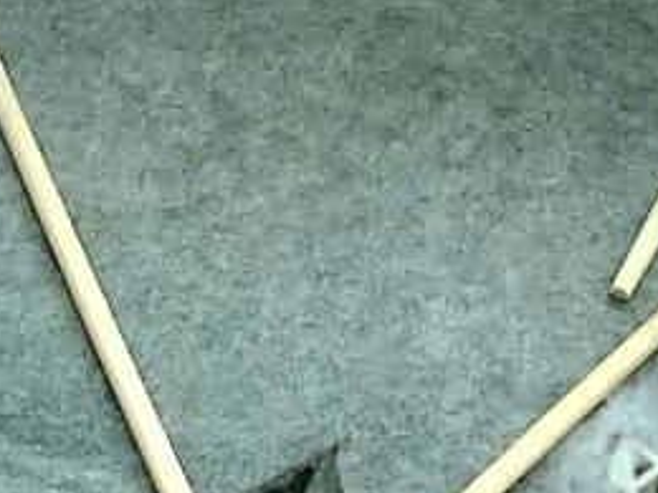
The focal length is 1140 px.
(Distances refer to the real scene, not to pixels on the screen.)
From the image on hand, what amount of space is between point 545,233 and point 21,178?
112mm

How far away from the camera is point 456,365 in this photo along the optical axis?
225mm

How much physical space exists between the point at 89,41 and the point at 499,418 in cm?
12.7

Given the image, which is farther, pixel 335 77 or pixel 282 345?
pixel 335 77

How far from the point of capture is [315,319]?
0.231 m

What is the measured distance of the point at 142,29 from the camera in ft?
0.879

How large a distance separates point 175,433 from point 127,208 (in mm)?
52

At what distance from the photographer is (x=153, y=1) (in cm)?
27.2

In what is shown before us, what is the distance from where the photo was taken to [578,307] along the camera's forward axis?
231 mm

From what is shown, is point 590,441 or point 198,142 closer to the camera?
point 590,441

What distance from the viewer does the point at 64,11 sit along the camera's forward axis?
0.271 metres

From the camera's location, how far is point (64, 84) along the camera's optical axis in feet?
0.857

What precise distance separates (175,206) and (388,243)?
1.80 inches

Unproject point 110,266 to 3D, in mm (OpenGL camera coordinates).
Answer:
(-45, -4, -239)

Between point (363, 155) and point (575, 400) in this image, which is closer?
point (575, 400)

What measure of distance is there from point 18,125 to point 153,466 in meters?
0.084

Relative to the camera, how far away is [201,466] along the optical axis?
0.713ft

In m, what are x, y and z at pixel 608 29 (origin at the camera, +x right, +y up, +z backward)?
(0.065, 0.050, -0.264)

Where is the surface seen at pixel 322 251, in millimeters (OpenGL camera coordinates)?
(-1, -1, -239)

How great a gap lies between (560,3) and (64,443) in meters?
0.149

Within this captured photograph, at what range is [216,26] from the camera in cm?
26.8
